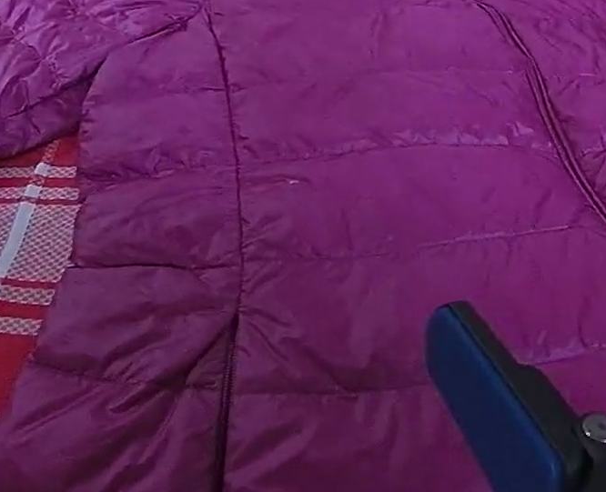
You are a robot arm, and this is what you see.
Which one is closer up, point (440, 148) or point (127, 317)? point (127, 317)
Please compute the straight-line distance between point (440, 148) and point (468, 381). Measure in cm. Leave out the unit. 14.2
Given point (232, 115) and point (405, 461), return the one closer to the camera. point (405, 461)
